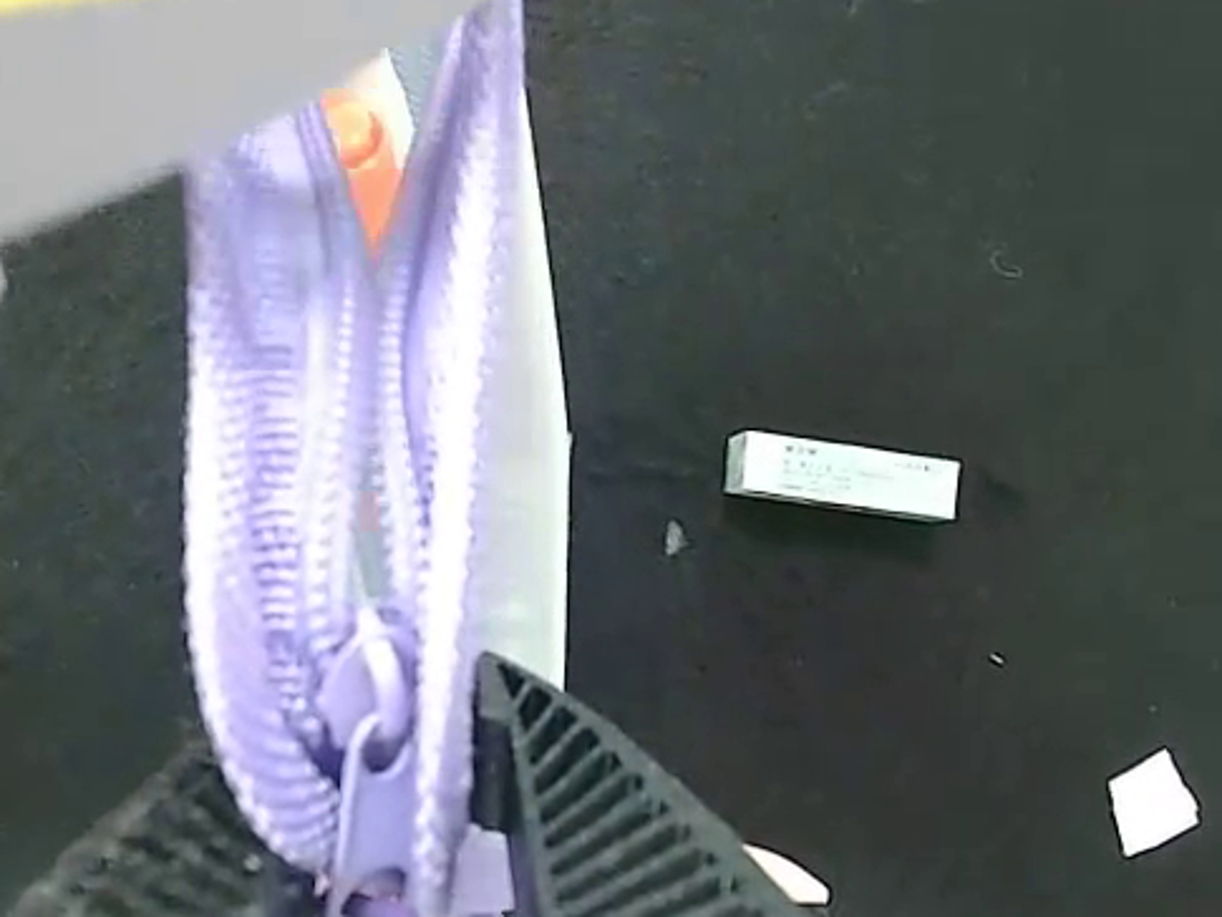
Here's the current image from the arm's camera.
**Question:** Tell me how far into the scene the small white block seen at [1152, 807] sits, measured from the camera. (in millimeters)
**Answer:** Approximately 311 millimeters.

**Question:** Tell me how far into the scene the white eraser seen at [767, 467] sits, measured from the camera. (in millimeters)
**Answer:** Approximately 294 millimeters.

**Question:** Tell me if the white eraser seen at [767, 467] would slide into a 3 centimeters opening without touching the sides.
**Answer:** yes

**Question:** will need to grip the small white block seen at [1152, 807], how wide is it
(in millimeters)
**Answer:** I'd estimate 22 millimeters.

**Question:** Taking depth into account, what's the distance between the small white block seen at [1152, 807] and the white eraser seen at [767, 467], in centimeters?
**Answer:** approx 14.3 centimeters

